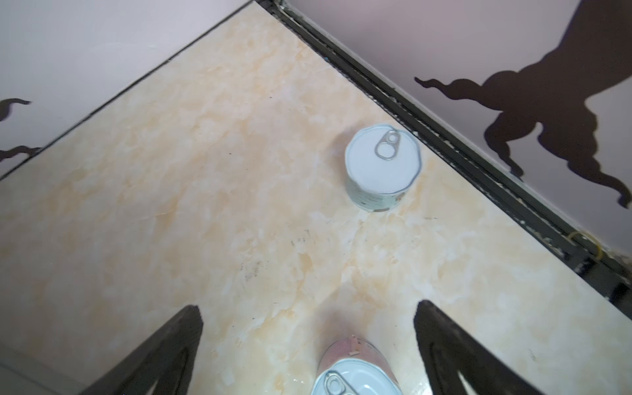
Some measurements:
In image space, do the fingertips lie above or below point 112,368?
Above.
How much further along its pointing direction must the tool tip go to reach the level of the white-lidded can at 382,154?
153mm.
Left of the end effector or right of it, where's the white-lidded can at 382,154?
Right.
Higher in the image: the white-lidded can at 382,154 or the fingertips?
The white-lidded can at 382,154.
